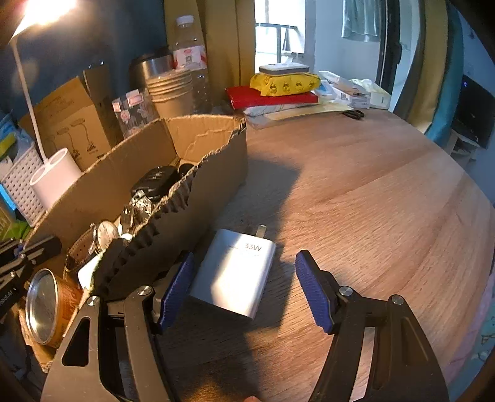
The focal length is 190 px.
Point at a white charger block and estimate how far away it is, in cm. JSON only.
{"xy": [232, 274], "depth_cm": 11.7}
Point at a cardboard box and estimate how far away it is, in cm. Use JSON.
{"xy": [212, 143], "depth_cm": 21.1}
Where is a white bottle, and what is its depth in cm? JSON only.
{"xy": [189, 55], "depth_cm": 25.4}
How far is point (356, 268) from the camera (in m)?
0.136
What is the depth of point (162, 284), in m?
0.079
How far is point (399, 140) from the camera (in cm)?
27.3
